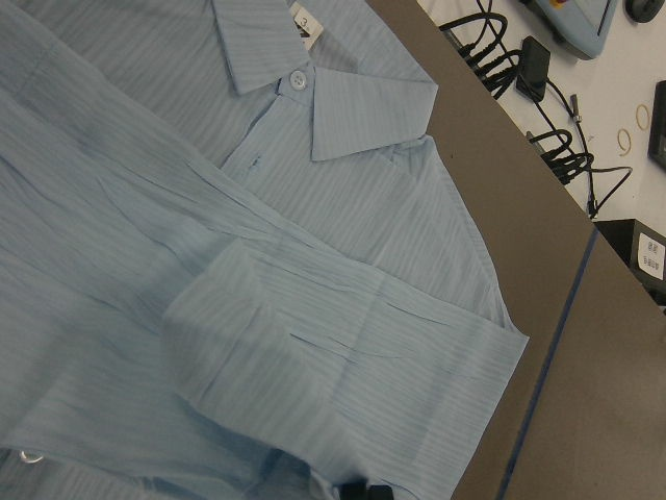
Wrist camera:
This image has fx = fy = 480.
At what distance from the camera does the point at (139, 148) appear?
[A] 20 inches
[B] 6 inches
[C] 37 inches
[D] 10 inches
D
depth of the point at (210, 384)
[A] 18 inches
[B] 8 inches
B
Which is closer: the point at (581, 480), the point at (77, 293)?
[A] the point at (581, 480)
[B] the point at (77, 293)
B
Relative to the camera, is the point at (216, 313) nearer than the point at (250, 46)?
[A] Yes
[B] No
A
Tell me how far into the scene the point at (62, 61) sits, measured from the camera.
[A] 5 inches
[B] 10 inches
B
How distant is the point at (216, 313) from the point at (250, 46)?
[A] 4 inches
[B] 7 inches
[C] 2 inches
B
